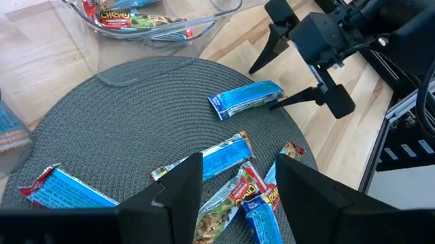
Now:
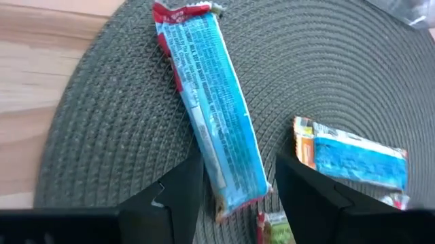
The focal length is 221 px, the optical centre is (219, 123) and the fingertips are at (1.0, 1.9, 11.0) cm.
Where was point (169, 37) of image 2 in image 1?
[39, 199]
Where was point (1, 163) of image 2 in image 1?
out of view
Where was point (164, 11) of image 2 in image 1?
[28, 189]
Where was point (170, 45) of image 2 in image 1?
[42, 202]
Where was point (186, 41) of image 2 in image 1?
[50, 194]
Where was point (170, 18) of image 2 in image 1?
[33, 189]
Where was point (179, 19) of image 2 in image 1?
[39, 185]
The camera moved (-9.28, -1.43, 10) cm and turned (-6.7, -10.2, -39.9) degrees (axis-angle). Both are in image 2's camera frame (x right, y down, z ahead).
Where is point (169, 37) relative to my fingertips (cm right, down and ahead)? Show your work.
Same point in image 1: (39, 199)
Lens distortion: small
Without the rotation = (39, 199) rotated by (6.7, 10.2, 39.9) degrees = (97, 62)
Disparity in x = 97 - 169 = -72 px
Pixels from centre = 97 - 219 = -122 px
Depth = (focal length * move right - pixels from centre * move ahead) / disparity = (221 * (-9.28) - (-122) * 10) / (-72) = (-2050.88 - (-1220)) / (-72) = -830.88 / (-72) = 11.5 cm
Right of the camera = (x - centre x) * depth / focal length = (169 - 219) * 11.5 / 221 = -2.6 cm
Down from the camera = (y - centre y) * depth / focal length = (37 - 123) * 11.5 / 221 = -4.5 cm
From the fingertips = (right, down, depth) - fingertips = (-2.6, -4.5, 11.5) - (1.0, 1.9, 11.0) = (-3.6, -6.4, 0.5) cm
Between the fingers? no
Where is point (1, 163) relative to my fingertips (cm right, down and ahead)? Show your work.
Same point in image 1: out of view, so can't triangulate
Depth: about 10.1 cm
Right of the camera = (x - centre x) * depth / focal length = (1 - 219) * 10.1 / 221 = -10.0 cm
Down from the camera = (y - centre y) * depth / focal length = (163 - 123) * 10.1 / 221 = 1.8 cm
From the fingertips = (right, down, depth) - fingertips = (-10.0, 1.8, 10.1) - (1.0, 1.9, 11.0) = (-11.0, -0.1, -0.9) cm
Between the fingers? no
